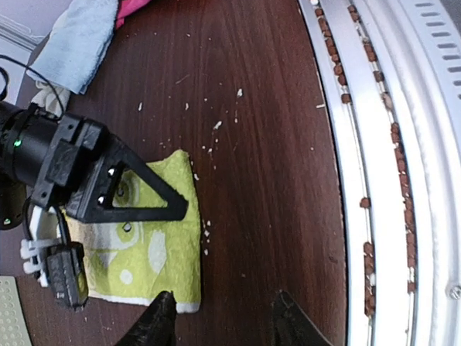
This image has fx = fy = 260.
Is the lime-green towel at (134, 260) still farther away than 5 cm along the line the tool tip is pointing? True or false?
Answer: True
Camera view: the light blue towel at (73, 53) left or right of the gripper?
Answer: left
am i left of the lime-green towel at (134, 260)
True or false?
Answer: False
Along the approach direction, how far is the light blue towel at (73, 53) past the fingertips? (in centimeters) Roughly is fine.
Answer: 31
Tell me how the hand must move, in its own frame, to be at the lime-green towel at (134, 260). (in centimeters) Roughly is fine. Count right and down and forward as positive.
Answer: (-8, 8, 10)
